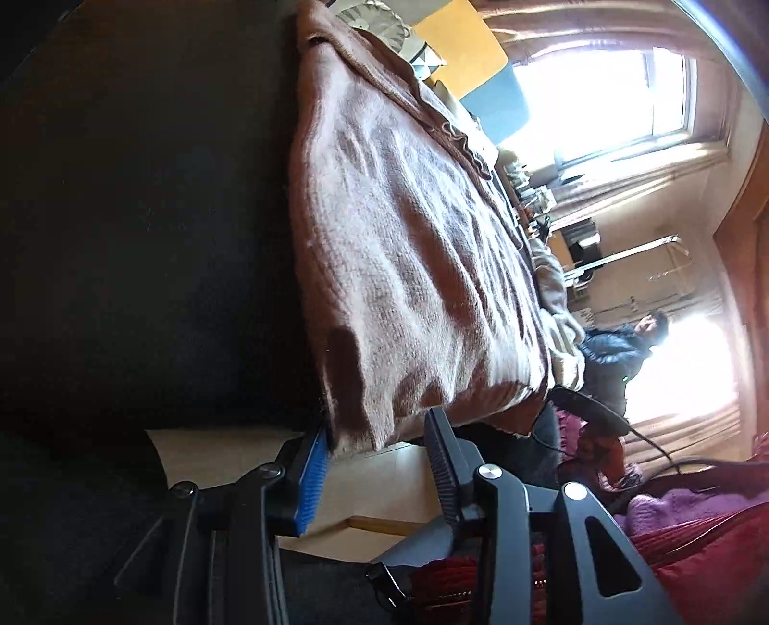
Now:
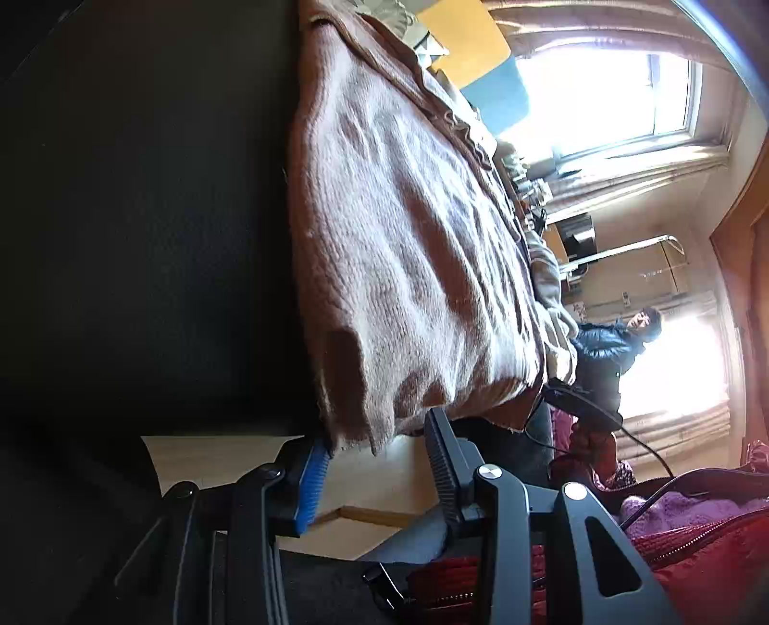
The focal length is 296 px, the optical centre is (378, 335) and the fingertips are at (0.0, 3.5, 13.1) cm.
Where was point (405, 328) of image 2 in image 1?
[401, 330]
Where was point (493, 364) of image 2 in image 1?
[493, 367]
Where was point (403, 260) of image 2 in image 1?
[399, 267]
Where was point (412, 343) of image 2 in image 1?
[408, 345]
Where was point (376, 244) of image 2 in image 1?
[371, 253]
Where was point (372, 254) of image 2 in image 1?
[368, 261]
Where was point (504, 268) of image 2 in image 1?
[505, 274]
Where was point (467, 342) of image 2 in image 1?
[465, 345]
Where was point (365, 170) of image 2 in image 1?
[362, 184]
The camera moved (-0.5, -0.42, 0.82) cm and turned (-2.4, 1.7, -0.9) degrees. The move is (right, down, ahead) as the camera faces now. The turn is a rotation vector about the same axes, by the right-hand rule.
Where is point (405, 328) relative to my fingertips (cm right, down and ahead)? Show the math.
Same point in image 1: (401, 330)
Lens distortion: small
With the camera's turn undone = (401, 330) rotated by (2.4, -1.7, 0.9) degrees = (392, 318)
Parallax in x = 392 − 405 = -13 px
Pixels from centre = 392 − 378 = 14 px
Depth = (focal length × move right − pixels from centre × move ahead) / parallax = (296 × (-0.5) − 14 × 0.82) / (-13) = (-148 − 11.48) / (-13) = -159.48 / (-13) = 12.3 cm
Right of the camera = (x − centre x) × depth / focal length = (405 − 378) × 12.3 / 296 = 1.1 cm
Down from the camera = (y − centre y) × depth / focal length = (328 − 335) × 12.3 / 296 = -0.3 cm
Offset = (right, down, depth) − fingertips = (1.1, -0.3, 12.3) − (0.0, 3.5, 13.1) = (1.1, -3.8, -0.8) cm
Between the fingers? no
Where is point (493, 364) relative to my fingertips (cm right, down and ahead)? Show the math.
Same point in image 1: (493, 367)
Lens distortion: small
With the camera's turn undone = (493, 367) rotated by (2.4, -1.7, 0.9) degrees = (482, 356)
Parallax in x = 482 − 493 = -11 px
Pixels from centre = 482 − 378 = 104 px
Depth = (focal length × move right − pixels from centre × move ahead) / parallax = (296 × (-0.5) − 104 × 0.82) / (-11) = (-148 − 85.28) / (-11) = -233.28 / (-11) = 21.2 cm
Right of the camera ≈ 8.7 cm
Down from the camera ≈ 2.2 cm
Offset = (right, down, depth) − fingertips = (8.7, 2.2, 21.2) − (0.0, 3.5, 13.1) = (8.7, -1.3, 8.1) cm
Between the fingers? no
